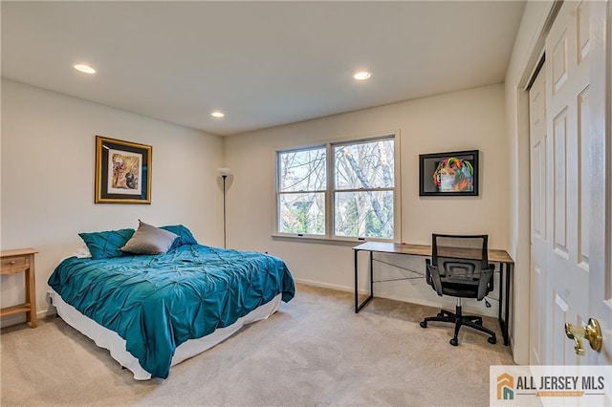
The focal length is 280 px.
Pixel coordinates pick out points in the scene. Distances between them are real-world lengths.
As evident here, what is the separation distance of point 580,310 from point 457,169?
2.49m

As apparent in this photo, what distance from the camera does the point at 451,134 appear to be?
129 inches

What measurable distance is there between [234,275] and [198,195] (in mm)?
2585

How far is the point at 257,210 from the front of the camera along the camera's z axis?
486 centimetres

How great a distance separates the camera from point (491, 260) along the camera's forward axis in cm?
256

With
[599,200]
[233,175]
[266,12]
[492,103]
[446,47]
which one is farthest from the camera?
[233,175]

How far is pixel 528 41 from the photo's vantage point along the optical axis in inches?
68.8

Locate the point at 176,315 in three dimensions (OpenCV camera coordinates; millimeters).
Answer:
(-977, 847, 2088)

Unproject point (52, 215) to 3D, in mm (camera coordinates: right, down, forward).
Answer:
(-2897, 136, 3160)

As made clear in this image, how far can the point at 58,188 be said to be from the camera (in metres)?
3.21

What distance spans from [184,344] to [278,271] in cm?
124

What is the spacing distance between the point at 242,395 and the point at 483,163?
3.21 metres

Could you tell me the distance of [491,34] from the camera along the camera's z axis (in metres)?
2.16

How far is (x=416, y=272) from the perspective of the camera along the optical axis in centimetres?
346

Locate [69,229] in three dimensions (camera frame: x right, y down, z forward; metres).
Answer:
(-2.81, 0.31, 3.29)

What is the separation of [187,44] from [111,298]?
2.14 meters

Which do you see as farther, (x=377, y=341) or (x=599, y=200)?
(x=377, y=341)

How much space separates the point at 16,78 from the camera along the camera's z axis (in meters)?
2.86

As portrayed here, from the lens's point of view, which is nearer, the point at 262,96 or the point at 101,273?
the point at 101,273

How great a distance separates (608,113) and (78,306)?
3.51m

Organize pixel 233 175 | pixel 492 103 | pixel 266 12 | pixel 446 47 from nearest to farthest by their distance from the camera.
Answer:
pixel 266 12
pixel 446 47
pixel 492 103
pixel 233 175

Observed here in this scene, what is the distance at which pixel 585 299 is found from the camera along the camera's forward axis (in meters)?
0.93

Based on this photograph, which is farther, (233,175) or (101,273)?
(233,175)
